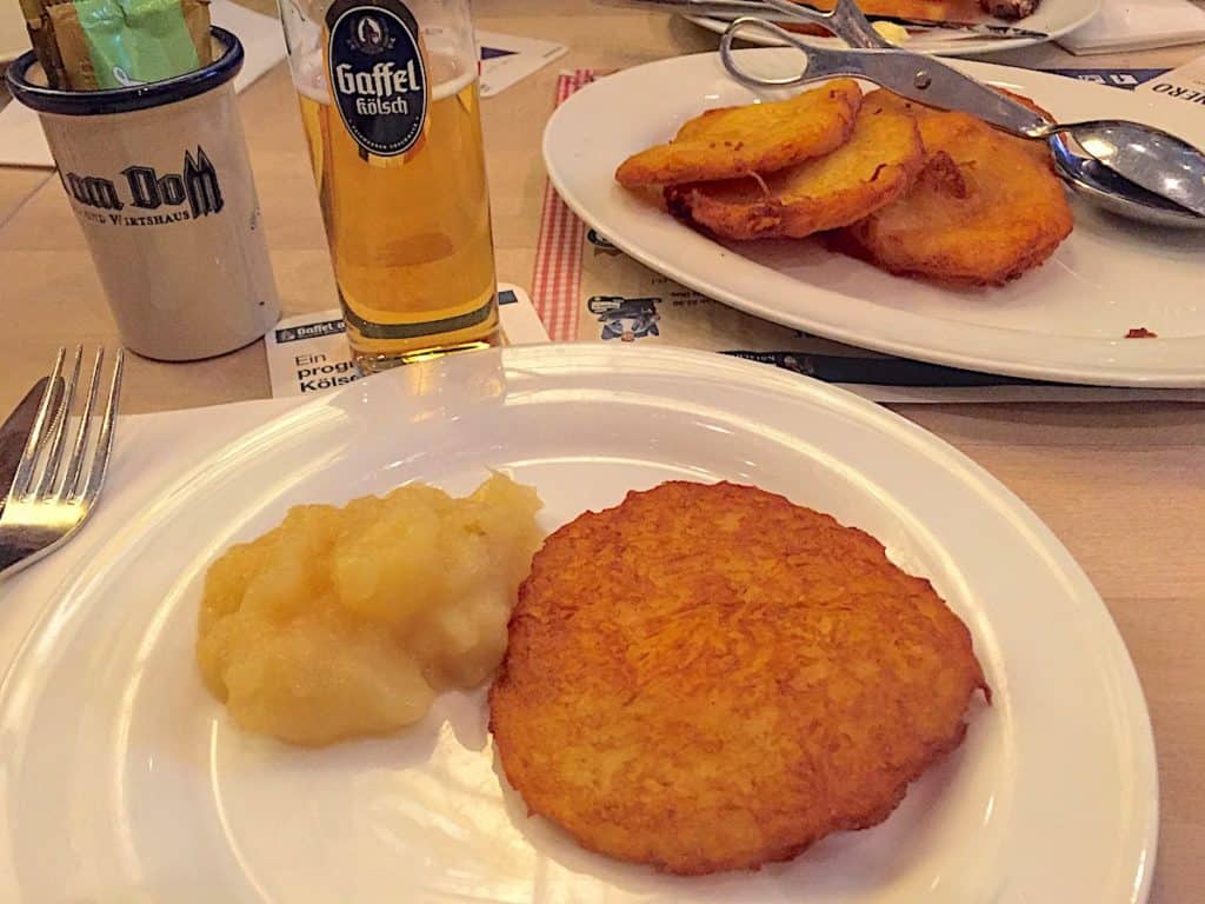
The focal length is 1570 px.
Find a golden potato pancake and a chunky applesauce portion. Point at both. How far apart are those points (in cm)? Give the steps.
Golden potato pancake: at (724, 678), depth ≈ 38.3 cm
Chunky applesauce portion: at (365, 609), depth ≈ 39.2 cm
Gap in the image plane ≈ 9.0 cm
Depth gap = 39.2 − 38.3 = 0.9 cm
Distance = √(gap in the image plane² + depth gap²) = √(9.0² + 0.9²) = 9.0 cm
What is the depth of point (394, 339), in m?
0.501
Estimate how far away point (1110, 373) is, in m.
0.475
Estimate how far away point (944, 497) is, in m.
0.431
